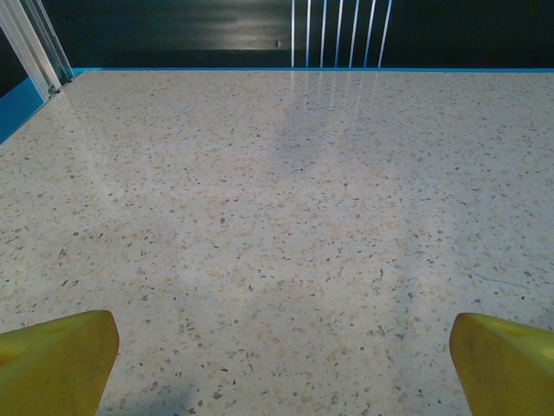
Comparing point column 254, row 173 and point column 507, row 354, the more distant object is point column 254, row 173.
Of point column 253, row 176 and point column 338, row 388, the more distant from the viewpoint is point column 253, row 176.
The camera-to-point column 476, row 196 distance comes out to 24.2 centimetres.
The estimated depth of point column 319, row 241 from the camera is 21.7 centimetres.
